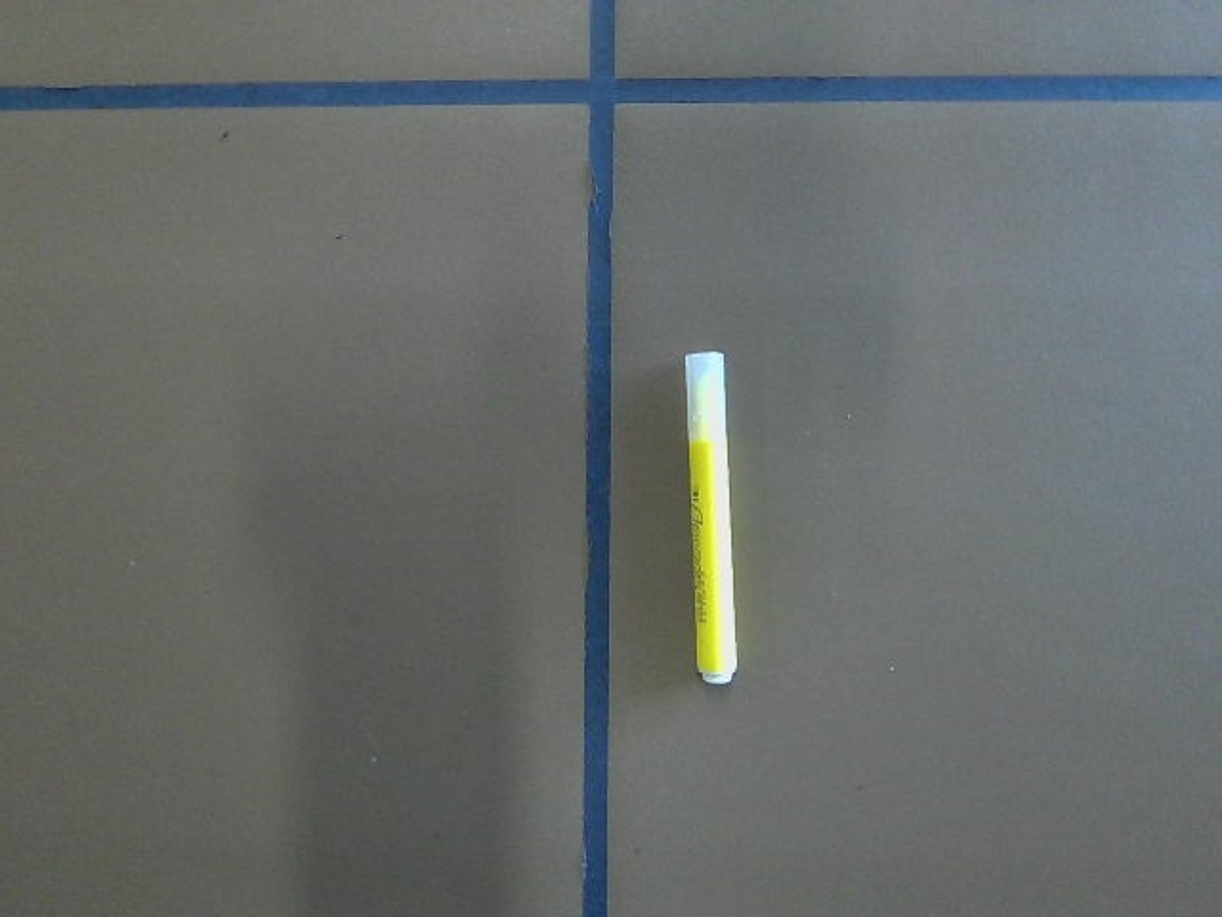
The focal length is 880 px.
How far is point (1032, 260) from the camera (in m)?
0.361
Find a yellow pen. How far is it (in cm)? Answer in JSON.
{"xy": [707, 367], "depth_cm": 35.4}
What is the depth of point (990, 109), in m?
0.361
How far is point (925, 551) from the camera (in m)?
0.362
